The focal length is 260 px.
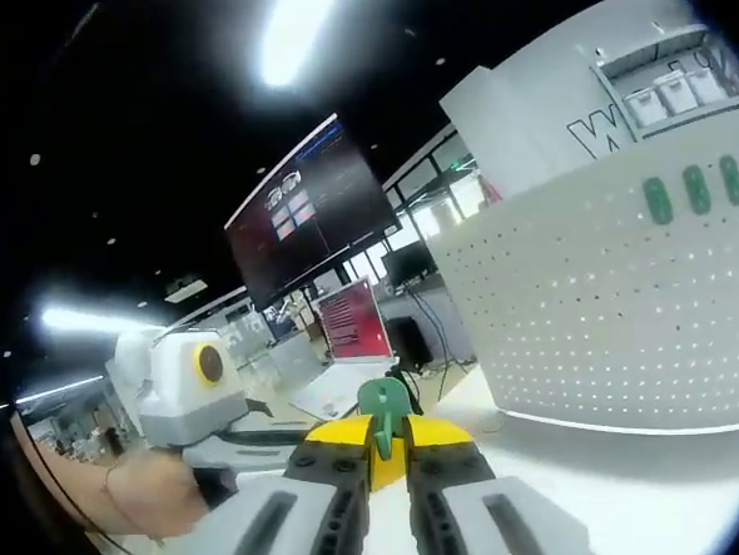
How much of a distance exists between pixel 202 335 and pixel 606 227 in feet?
1.165

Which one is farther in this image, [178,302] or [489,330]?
[178,302]

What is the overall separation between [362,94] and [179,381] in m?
2.812

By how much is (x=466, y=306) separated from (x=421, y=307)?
2.242 m

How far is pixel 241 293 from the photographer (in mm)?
5562

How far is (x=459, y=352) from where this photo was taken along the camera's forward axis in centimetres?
256.2

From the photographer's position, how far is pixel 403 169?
434.5 centimetres

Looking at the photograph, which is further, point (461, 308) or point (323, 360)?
point (323, 360)

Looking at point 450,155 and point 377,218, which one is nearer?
point 377,218

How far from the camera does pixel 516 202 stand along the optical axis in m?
0.267

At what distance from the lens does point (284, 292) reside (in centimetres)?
79.5

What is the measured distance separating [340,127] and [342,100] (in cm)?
212.0

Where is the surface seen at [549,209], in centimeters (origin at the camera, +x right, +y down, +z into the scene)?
(19.4, -7.7, 23.4)

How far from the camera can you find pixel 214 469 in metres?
0.088

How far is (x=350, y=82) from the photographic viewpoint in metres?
1.954

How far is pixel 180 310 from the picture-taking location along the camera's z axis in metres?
5.111

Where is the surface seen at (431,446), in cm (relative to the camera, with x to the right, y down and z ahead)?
(2.0, 5.5, 7.2)

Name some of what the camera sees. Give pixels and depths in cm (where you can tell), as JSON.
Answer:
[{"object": "green hook assembly", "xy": [381, 409]}, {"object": "laptop", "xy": [345, 340], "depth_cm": 86.8}, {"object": "pegboard", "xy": [619, 322]}, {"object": "dark monitor", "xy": [307, 223], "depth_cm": 69.1}]
